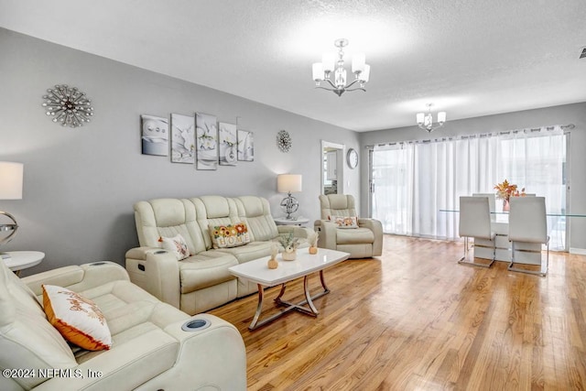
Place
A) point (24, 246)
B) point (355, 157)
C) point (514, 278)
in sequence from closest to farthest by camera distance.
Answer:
1. point (24, 246)
2. point (514, 278)
3. point (355, 157)

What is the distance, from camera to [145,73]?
3.32 meters

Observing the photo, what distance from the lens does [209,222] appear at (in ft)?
11.6

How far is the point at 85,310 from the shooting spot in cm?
135

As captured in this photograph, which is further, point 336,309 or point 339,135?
point 339,135

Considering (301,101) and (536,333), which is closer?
(536,333)

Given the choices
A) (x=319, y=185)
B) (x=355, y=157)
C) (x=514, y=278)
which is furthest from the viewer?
(x=355, y=157)

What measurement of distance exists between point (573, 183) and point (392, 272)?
361 centimetres

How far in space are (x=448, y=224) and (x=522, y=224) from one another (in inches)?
85.1

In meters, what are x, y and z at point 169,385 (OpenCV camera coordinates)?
(-0.47, 0.72, 1.11)

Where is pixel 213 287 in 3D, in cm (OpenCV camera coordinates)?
(-76, 88, 280)

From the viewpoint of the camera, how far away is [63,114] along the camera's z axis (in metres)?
2.76

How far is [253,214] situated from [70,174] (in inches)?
82.1

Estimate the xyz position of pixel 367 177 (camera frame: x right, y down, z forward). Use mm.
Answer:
(1845, -453, 7250)

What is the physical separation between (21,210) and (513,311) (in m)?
4.50

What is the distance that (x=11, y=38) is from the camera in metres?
2.48

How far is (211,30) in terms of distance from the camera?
8.13ft

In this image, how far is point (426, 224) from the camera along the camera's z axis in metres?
6.38

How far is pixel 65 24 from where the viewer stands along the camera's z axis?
93.7 inches

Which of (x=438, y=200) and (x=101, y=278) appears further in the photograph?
(x=438, y=200)

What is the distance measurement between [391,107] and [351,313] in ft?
11.9

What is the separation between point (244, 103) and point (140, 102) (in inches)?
60.3

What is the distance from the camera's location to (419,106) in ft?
16.0
